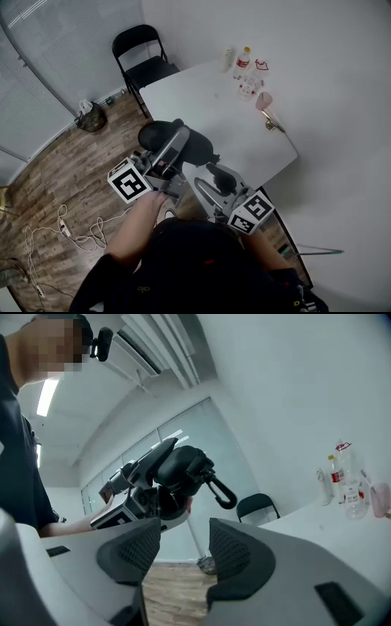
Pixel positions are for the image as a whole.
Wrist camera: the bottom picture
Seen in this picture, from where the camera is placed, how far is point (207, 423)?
5.281 ft

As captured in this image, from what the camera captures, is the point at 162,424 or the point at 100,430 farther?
the point at 100,430

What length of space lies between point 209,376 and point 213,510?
2250mm

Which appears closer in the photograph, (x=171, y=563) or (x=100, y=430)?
(x=171, y=563)

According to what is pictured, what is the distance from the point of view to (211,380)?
5.237 ft

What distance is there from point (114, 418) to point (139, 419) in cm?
106.9

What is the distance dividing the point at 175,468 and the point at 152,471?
0.049 metres

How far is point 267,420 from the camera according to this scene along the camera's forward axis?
2.898ft

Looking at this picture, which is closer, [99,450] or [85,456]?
[99,450]

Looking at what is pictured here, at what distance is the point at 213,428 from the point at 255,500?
3.806 ft

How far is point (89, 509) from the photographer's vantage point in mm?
2671

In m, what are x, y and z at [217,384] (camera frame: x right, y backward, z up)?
(0.396, -1.565, 1.423)

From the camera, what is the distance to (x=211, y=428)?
1.589m

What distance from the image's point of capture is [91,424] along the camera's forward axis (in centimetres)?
199.9

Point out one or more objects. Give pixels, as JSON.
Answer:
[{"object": "glasses case", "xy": [179, 465]}]

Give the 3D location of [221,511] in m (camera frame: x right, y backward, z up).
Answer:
(0.369, -1.484, -0.572)

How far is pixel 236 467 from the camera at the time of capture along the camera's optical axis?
57.42 inches

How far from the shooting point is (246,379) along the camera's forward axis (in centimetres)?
80.4
